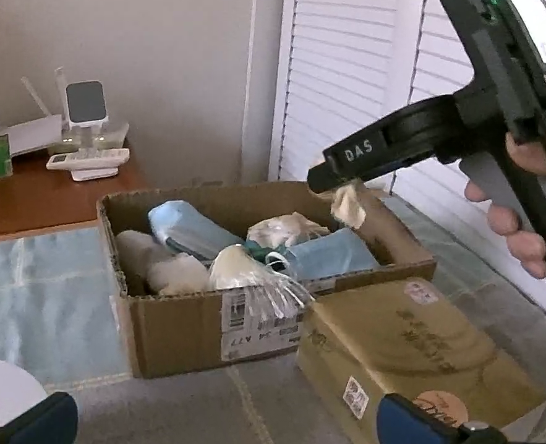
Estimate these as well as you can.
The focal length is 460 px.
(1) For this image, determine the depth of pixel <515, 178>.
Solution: 18cm.
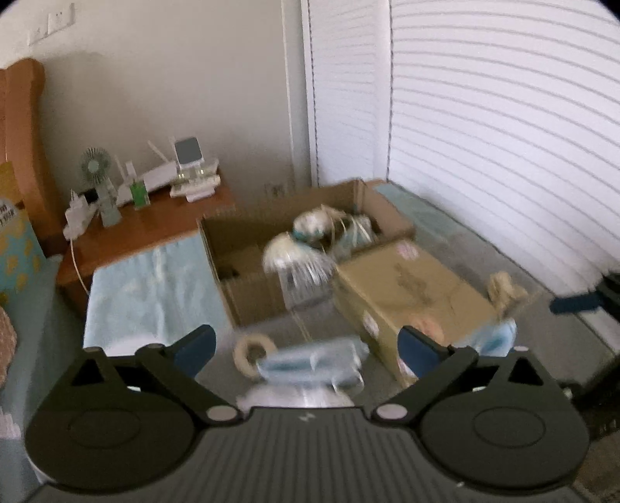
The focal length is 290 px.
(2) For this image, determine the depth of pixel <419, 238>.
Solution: 39cm.
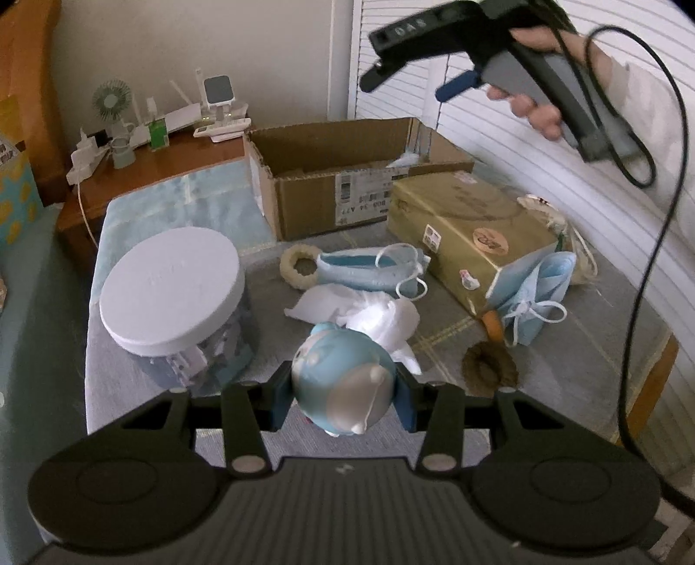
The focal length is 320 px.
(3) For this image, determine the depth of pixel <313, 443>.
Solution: 18cm.
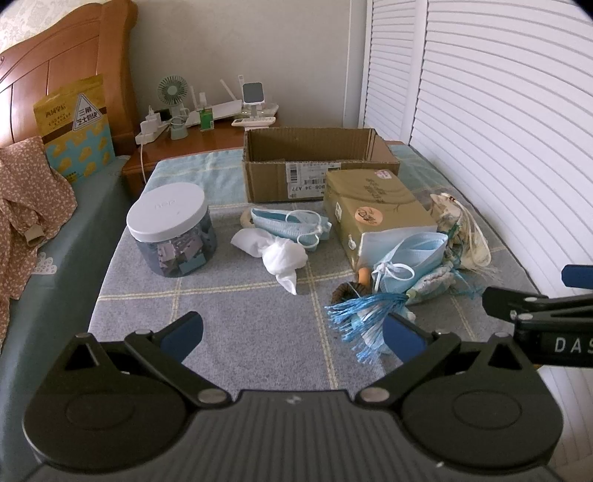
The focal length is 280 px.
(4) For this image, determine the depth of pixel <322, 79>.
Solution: 92cm.
